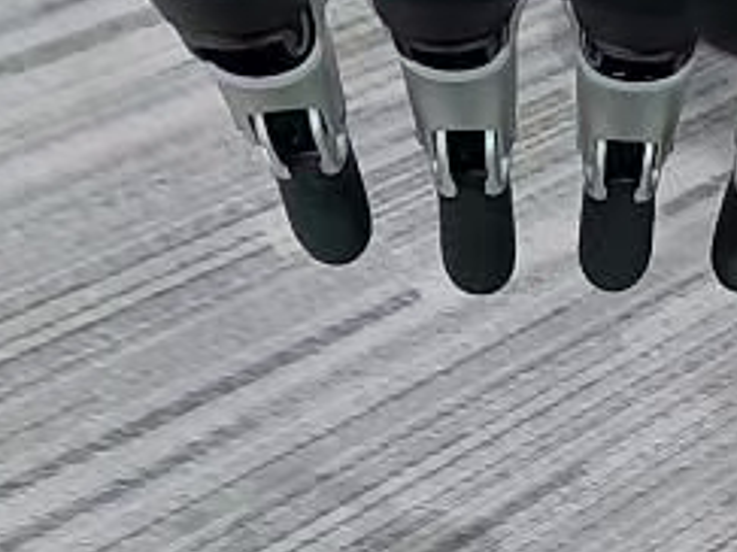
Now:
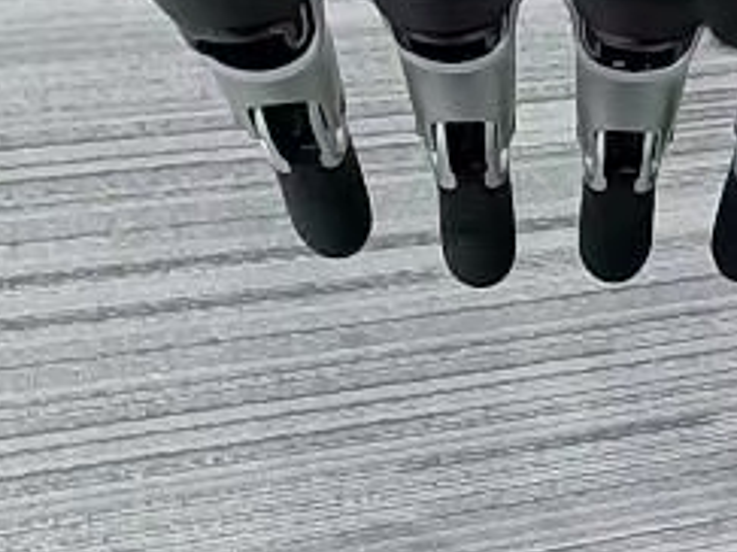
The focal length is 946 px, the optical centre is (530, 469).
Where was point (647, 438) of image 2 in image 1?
[525, 512]
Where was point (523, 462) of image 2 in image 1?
out of view
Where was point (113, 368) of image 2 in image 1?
out of view
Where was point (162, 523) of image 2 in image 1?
out of view
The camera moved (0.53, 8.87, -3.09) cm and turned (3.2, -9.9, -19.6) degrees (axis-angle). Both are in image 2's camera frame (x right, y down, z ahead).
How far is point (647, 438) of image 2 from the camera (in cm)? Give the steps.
In image 1: (525, 512)
Lens distortion: small
Corrected for the turn = (525, 512) rotated by (-3.2, 9.9, 19.6) degrees = (663, 589)
Shift in y = 589 - 438 = 151 px
Pixels from centre = 589 - 469 = 120 px
Depth = (focal length × move down - pixels from centre × move ahead) / shift = (946 × 8.87 - 120 × (-3.09)) / 151 = (8391.02 - (-370.8)) / 151 = 8761.82 / 151 = 58.0 cm
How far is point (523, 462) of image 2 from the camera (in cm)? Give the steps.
In image 1: out of view, so can't triangulate
Depth by eye ≈ 57.2 cm
